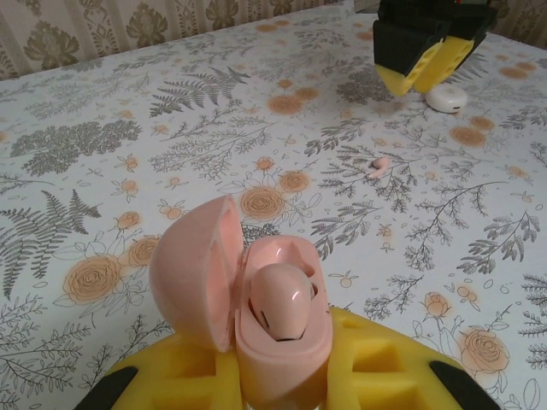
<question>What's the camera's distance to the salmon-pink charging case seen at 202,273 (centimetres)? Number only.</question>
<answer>6.3</answer>
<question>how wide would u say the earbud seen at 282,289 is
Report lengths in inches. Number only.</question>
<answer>0.5</answer>
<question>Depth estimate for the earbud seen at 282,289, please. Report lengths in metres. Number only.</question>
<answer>0.066</answer>
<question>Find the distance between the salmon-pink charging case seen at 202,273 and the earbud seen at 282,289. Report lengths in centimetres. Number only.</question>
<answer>1.6</answer>
